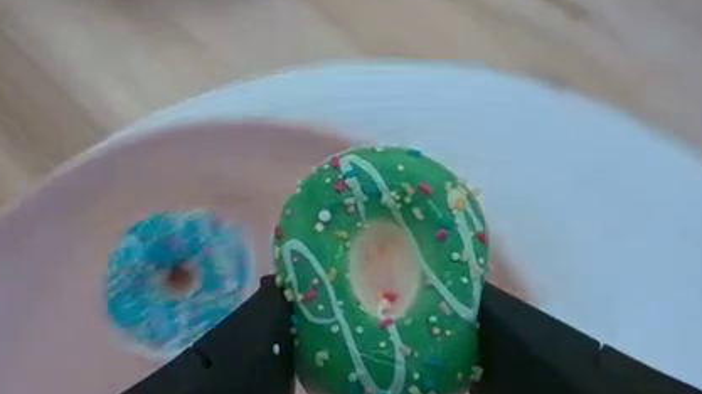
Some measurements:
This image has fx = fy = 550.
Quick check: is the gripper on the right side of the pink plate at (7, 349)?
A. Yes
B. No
A.

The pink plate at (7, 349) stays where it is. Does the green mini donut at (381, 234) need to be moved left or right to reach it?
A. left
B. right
A.

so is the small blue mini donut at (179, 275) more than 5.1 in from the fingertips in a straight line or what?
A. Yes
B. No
B.

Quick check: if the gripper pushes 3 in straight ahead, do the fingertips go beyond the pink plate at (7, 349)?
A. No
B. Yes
B.

